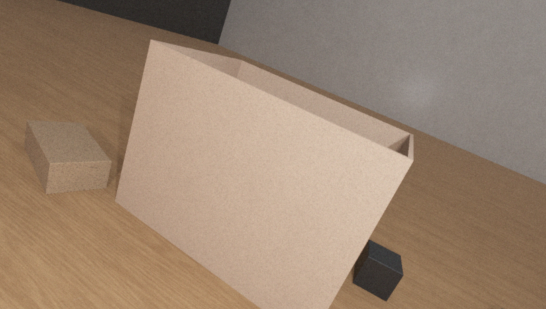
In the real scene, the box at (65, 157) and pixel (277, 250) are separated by 29.3 cm, point to point.
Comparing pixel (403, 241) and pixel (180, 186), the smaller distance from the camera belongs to pixel (180, 186).
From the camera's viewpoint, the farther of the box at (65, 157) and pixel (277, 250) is the box at (65, 157).
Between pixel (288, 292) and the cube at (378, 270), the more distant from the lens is the cube at (378, 270).
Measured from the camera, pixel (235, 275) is 34.3 cm away.
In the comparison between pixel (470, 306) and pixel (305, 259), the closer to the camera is pixel (305, 259).
